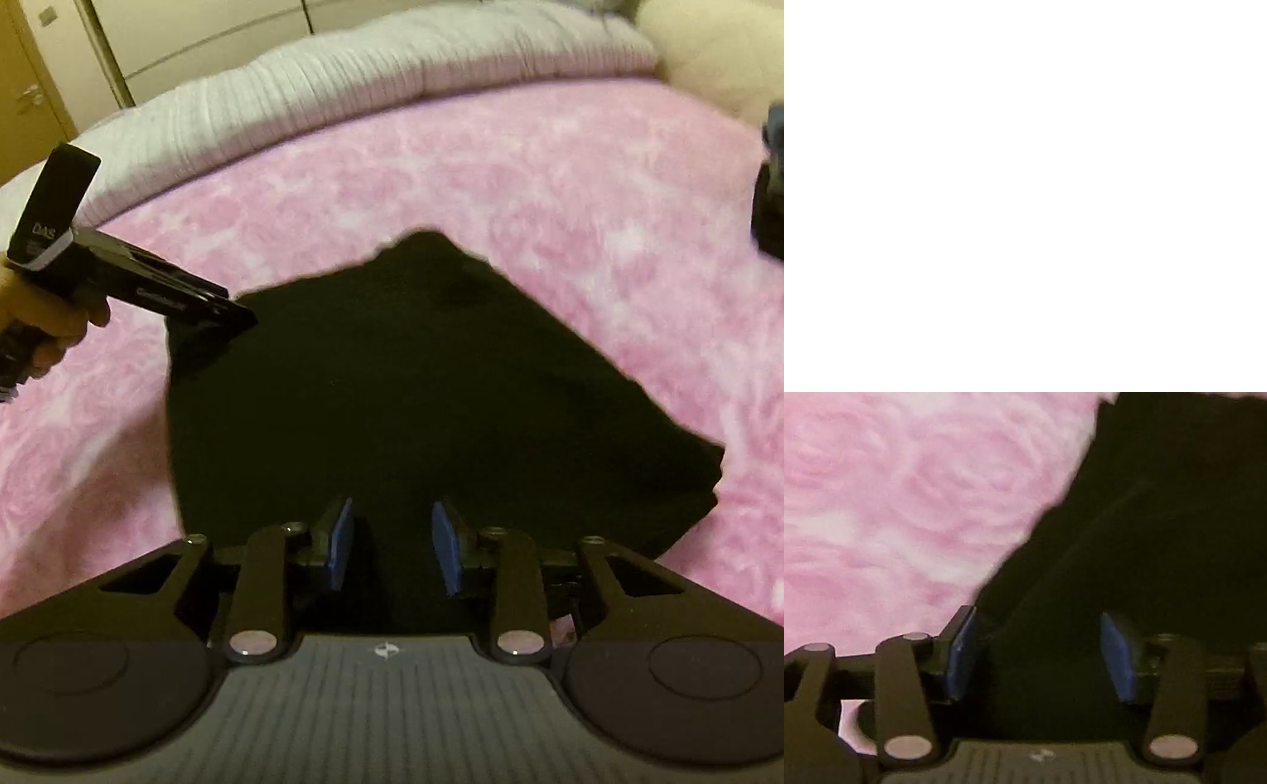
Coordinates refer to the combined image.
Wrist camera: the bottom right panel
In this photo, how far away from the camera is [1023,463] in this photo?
0.868 ft

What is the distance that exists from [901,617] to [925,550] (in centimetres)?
4.0

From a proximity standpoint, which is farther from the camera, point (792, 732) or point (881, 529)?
point (881, 529)

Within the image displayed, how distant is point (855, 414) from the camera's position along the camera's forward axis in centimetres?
28.5

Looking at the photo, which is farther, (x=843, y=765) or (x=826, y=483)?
(x=826, y=483)

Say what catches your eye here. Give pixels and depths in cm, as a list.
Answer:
- fluffy pink blanket (819, 413): 28.7 cm

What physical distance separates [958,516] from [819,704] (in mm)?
186

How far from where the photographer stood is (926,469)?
265mm

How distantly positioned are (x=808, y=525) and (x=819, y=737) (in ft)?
0.719

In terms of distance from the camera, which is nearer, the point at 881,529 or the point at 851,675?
the point at 851,675

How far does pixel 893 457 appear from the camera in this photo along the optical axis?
10.61 inches

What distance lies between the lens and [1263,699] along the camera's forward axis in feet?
0.240

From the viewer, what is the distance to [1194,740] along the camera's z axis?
2.60 inches

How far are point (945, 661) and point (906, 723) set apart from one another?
0.103 ft

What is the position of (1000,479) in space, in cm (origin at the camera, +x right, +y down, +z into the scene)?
(-1.5, -6.3, 26.0)

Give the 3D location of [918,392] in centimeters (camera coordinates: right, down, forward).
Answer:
(-7.7, -13.5, 29.2)

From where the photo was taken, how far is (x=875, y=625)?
0.228 metres

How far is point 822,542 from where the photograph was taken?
247 mm
